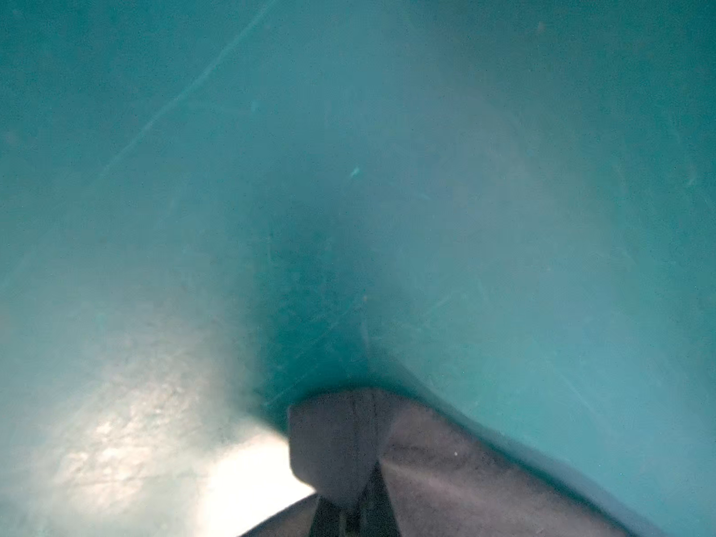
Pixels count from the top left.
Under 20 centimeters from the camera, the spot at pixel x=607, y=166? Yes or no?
yes
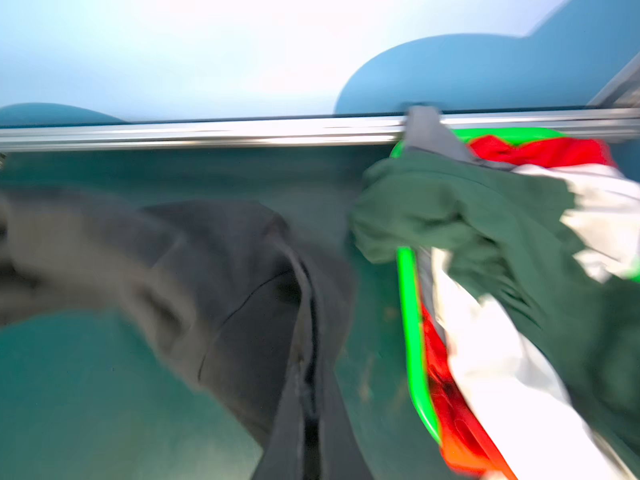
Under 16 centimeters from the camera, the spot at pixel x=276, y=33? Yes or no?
no
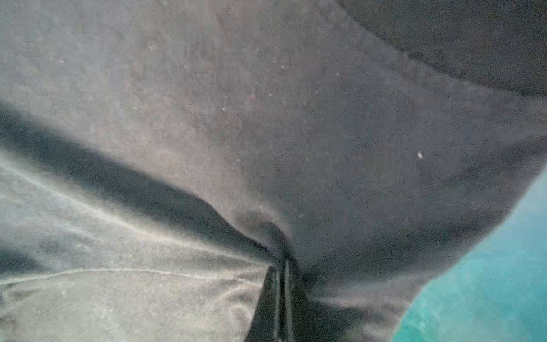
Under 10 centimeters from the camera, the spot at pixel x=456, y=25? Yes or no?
yes
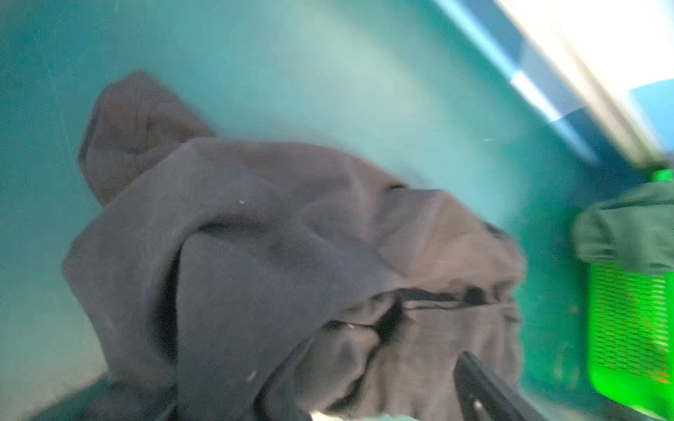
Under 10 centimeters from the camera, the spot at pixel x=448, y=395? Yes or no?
no
